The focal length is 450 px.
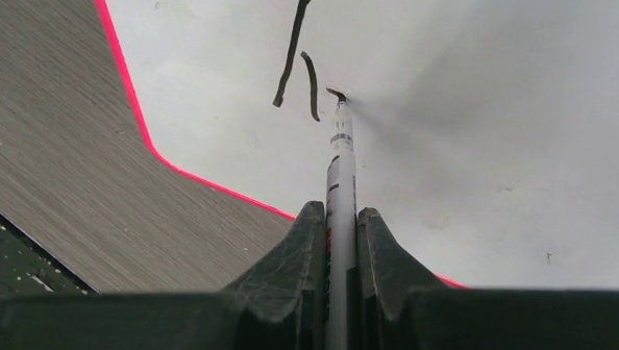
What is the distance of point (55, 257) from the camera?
368 millimetres

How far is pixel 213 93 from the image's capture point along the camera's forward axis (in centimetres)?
21.9

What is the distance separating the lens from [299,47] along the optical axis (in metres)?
0.170

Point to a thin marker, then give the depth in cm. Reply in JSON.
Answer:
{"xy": [338, 188], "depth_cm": 14.3}

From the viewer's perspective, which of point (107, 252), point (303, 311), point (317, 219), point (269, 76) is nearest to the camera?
point (303, 311)

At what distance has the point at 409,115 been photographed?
0.177 meters

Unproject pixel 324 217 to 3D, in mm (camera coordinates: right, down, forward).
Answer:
(5, 12, 133)

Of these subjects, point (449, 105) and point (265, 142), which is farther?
point (265, 142)

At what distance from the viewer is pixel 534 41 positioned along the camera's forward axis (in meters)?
0.125

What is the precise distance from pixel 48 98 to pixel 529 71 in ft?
1.098

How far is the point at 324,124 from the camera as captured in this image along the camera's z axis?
0.668ft

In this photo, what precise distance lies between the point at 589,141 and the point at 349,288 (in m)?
0.106

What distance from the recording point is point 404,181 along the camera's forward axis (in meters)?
0.216

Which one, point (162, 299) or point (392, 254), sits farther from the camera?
point (392, 254)

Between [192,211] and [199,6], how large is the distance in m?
0.191

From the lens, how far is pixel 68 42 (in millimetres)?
334

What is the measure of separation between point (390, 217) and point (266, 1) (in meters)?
0.137

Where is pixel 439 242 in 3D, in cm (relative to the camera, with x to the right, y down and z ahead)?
(7.3, 3.8, 24.8)
